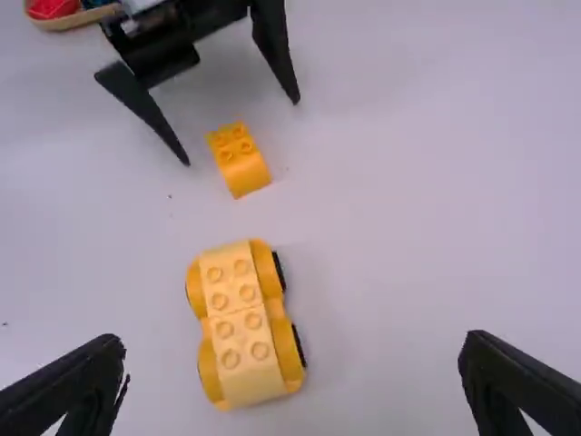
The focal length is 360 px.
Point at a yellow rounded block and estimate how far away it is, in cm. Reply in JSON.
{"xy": [242, 167], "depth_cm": 26.0}
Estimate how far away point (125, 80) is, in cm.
22.9
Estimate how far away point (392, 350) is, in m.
0.22
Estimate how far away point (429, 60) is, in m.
0.32
